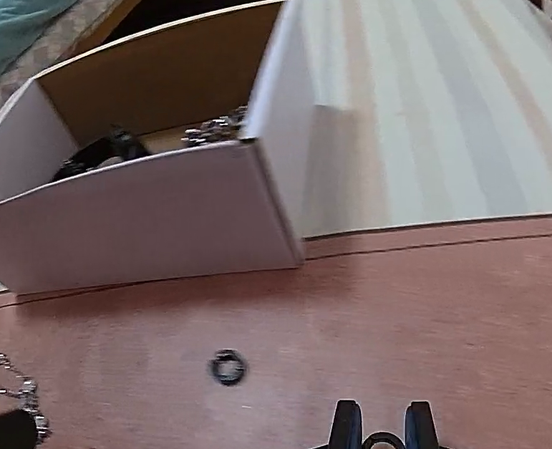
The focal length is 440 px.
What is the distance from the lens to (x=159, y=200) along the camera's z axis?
6.23 inches

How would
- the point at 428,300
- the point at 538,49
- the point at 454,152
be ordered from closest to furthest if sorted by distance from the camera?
the point at 428,300 → the point at 454,152 → the point at 538,49

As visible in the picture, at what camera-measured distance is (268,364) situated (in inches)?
6.35

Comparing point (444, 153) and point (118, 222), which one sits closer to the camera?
point (118, 222)

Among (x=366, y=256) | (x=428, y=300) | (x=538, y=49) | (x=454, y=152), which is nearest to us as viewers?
(x=428, y=300)

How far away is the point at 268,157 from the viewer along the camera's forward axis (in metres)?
0.143

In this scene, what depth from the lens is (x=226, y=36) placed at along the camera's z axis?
22.7 centimetres

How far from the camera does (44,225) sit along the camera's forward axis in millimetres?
174

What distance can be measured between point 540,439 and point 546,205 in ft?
0.351

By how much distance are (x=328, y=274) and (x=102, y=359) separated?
11.0 centimetres

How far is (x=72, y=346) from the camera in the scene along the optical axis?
19.5cm

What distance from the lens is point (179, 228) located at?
171 millimetres

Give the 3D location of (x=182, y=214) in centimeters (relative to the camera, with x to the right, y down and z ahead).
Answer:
(-3.5, -0.4, 16.4)

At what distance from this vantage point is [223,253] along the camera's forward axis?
0.594ft

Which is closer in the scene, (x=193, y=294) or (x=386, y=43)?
(x=193, y=294)

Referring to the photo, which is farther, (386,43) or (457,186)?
(386,43)

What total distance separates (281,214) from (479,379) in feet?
0.303

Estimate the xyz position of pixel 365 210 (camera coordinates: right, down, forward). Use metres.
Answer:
(0.040, -0.007, 0.196)

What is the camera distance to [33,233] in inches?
7.01

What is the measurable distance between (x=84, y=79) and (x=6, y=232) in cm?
11.7

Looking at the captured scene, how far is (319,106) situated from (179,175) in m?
0.133

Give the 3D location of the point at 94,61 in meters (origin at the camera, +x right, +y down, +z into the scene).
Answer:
(-0.115, -0.101, 0.243)

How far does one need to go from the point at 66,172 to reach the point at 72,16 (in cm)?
58.2
